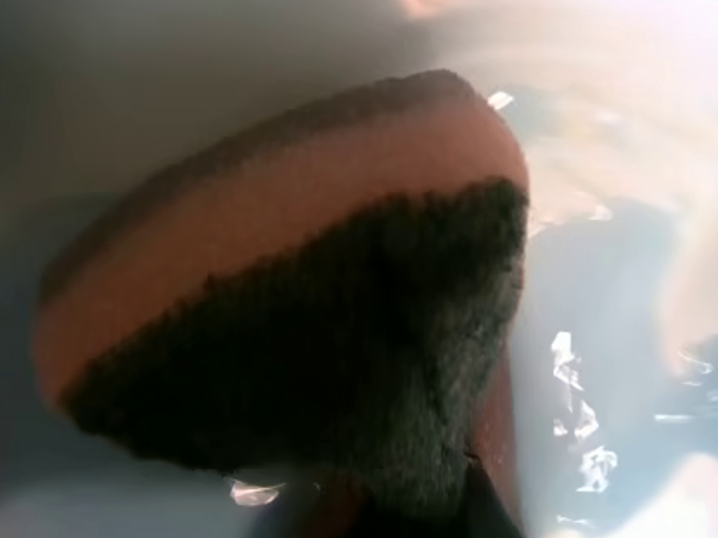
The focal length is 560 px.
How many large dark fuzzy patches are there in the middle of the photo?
There is one large dark fuzzy patch.
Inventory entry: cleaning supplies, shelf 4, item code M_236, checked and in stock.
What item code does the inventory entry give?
Item code M_236
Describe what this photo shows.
A close-up shows a rounded object with a dark, fuzzy-looking face and a smoother reddish-brown band along its upper edge. Behind it is a blurry, pale grey surface with shiny highlights. The right side of the view is much brighter than the left.
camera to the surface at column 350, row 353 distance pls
76 mm
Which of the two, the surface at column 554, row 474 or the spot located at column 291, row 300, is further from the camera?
the surface at column 554, row 474
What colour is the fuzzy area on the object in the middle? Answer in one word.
Black
